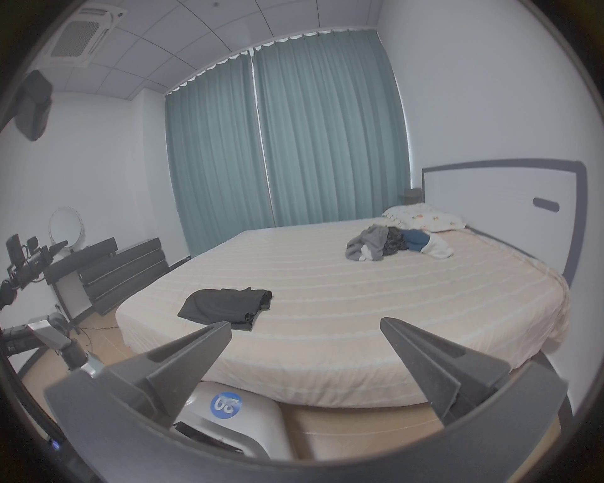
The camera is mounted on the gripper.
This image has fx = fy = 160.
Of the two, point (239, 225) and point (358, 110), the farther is point (239, 225).
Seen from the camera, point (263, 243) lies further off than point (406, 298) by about 81 cm.
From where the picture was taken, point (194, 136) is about 185 cm away.
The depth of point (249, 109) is 164 cm.
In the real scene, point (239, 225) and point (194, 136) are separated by 151 cm, point to point.
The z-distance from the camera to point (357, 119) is 153 cm.
